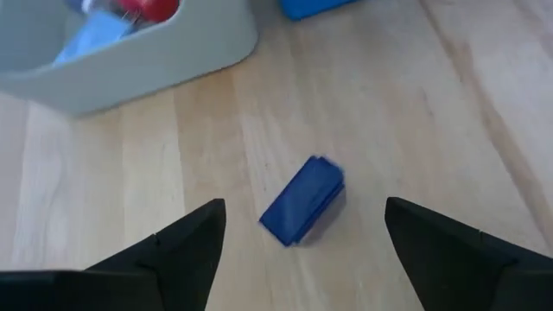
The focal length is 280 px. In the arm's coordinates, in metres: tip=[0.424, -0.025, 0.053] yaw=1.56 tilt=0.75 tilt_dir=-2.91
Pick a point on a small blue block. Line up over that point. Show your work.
Small blue block: pixel (315, 186)
Going straight down, the gripper lands at: (312, 218)
Error right in the image ≈ 0.003 m
Error up in the image ≈ 0.015 m
Image right, in the arm's axes = (cos(yaw), sin(yaw)) = (cos(1.56), sin(1.56)) = (0.011, 1.000)
Image up, in the arm's axes = (-sin(yaw), cos(yaw)) = (-1.000, 0.011)
Move = error right · image right + error up · image up = 0.003 · (0.011, 1.000) + 0.015 · (-1.000, 0.011) = (-0.015, 0.003) m
Goal = tip + move = (0.424, -0.025) + (-0.015, 0.003) = (0.409, -0.022) m
Length of the move = √((-0.015)² + 0.003²) = 0.015 m
Lined up before moving (within 0.02 m)? 0.015 < 0.02, so yes
